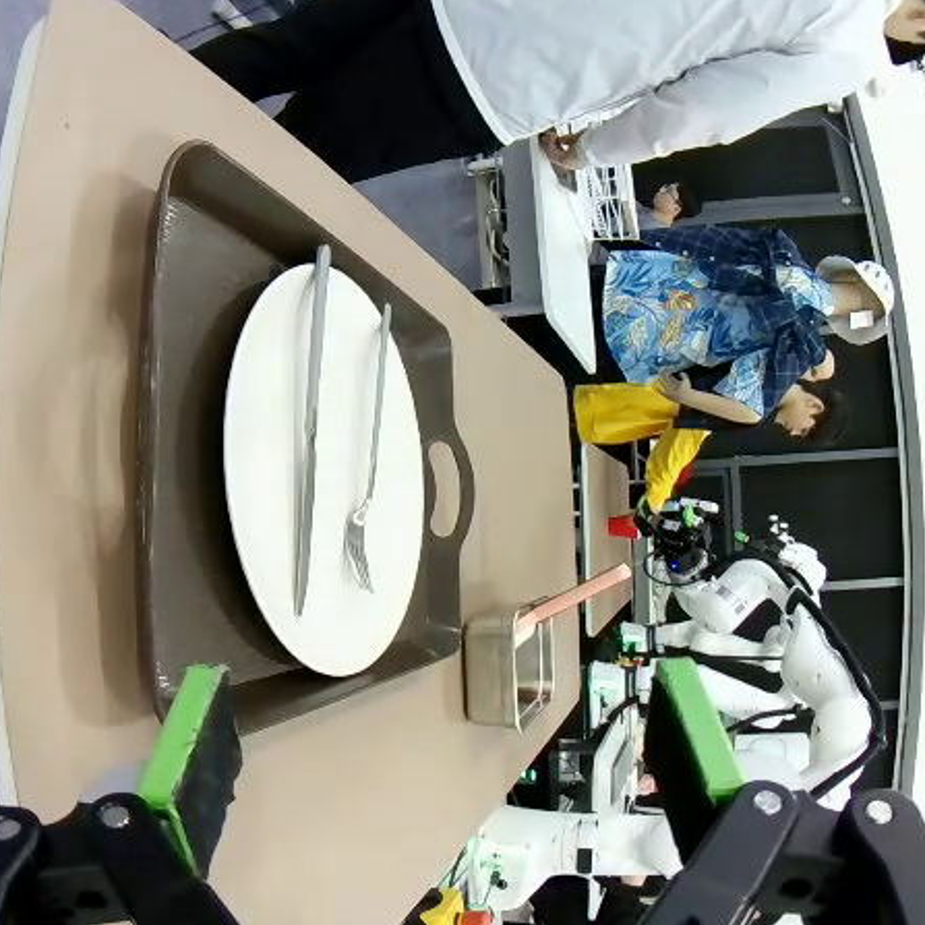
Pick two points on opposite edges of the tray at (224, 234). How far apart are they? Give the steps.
Real span ≈ 28.5 cm
Edges: (301, 711), (310, 219)
Apparent span = √((310 - 301)² + (711 - 219)²) = 492 px
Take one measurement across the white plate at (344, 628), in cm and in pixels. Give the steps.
Real span ≈ 19.6 cm
Edges: (323, 344), (323, 673)
Apparent span = 673 - 344 = 329 px
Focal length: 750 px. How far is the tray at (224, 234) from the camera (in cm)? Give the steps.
Distance = focal length × real span / apparent span = 750 × 28.5 / 492 = 43.4 cm
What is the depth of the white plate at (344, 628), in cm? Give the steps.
Distance = focal length × real span / apparent span = 750 × 19.6 / 329 = 44.7 cm
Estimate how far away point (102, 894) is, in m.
0.090
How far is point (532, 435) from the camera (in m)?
1.063
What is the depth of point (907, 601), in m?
3.899
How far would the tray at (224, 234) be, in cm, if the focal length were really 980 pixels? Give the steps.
Distance = focal length × real span / apparent span = 980 × 28.5 / 492 = 56.8 cm
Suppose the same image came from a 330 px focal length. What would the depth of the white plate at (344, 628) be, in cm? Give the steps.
Distance = focal length × real span / apparent span = 330 × 19.6 / 329 = 19.7 cm
